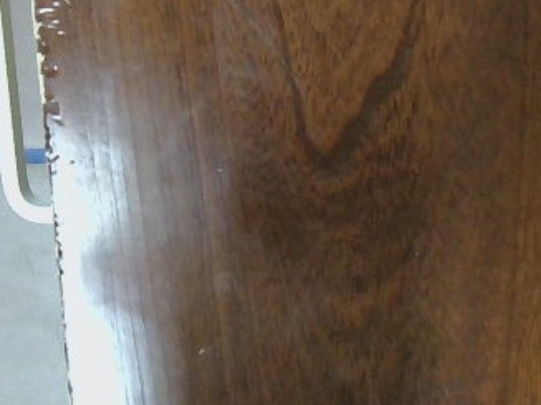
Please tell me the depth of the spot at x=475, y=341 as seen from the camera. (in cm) Its depth is about 28.4cm.
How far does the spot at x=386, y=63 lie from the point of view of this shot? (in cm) 26.8cm.
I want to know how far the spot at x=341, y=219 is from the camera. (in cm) It's roughly 27.6cm from the lens.
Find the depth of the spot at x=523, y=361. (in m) Roughly 0.286m.
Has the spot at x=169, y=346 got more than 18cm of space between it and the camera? yes
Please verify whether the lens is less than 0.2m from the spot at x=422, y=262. no
